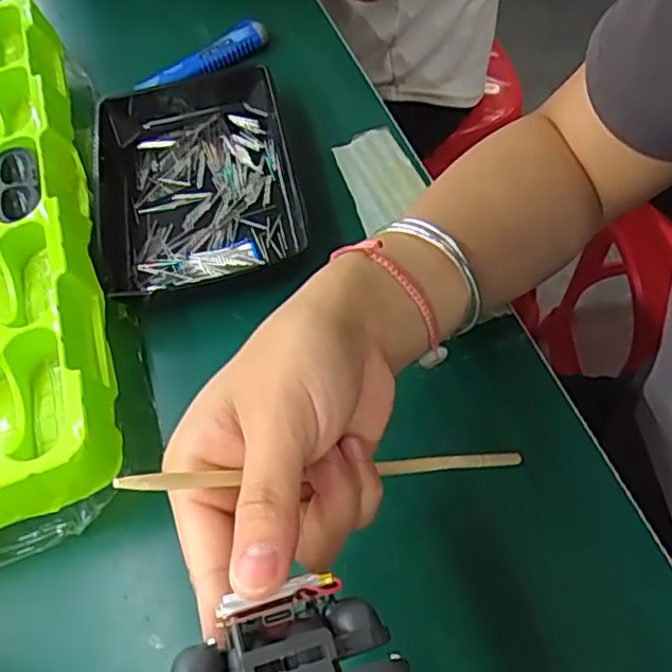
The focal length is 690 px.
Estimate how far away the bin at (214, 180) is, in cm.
44.7
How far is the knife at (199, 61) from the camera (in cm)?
51.4
